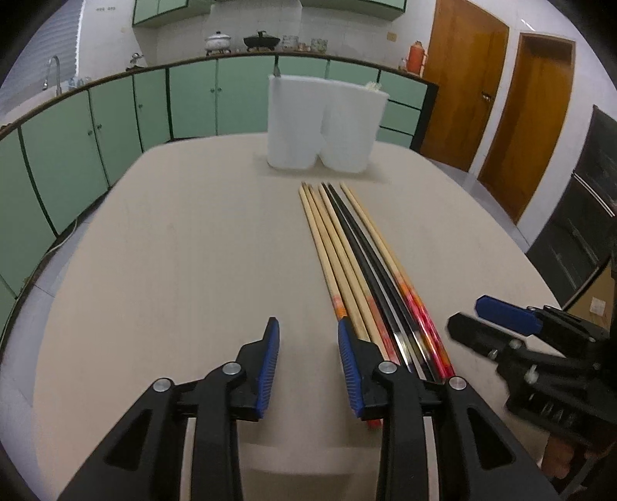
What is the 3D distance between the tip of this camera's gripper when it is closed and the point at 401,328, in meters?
0.066

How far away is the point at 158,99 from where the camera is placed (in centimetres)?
126.2

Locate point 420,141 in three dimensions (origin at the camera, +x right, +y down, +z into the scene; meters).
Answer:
(0.889, -0.960, 1.546)

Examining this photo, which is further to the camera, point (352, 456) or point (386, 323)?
point (386, 323)

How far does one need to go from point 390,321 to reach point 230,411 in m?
0.118

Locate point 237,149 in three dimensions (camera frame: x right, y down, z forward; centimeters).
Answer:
(-11.1, -17.5, 32.7)

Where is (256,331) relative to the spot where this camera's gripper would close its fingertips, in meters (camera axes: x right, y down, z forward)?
(-0.031, 0.007, 0.007)

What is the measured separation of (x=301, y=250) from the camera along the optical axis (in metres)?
0.190

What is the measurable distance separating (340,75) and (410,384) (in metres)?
1.817

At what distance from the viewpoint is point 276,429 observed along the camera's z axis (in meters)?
0.098

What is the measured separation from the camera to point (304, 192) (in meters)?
0.251

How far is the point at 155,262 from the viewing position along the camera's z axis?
0.162 meters

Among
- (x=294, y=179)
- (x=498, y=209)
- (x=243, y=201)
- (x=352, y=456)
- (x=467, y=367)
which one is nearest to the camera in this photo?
(x=352, y=456)

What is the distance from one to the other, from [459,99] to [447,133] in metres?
0.428

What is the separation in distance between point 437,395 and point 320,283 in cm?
11.5

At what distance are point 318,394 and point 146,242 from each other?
0.185m

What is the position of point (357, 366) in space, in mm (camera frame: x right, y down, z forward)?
(19, 40, 83)

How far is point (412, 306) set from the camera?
0.159 meters

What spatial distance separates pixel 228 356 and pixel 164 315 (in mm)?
54

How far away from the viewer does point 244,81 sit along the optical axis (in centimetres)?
132.9

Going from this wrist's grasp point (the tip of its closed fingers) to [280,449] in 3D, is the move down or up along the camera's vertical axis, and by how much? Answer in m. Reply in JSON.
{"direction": "down", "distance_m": 0.060}

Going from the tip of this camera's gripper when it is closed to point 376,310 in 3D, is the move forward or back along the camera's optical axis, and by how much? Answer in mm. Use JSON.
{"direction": "forward", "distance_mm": 23}

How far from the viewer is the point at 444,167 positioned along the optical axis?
2.037 meters

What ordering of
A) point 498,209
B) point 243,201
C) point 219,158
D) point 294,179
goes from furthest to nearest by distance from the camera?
point 498,209
point 219,158
point 294,179
point 243,201

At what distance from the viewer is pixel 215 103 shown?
57.16 inches

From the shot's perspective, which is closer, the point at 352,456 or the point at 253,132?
the point at 352,456

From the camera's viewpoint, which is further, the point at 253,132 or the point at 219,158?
the point at 253,132
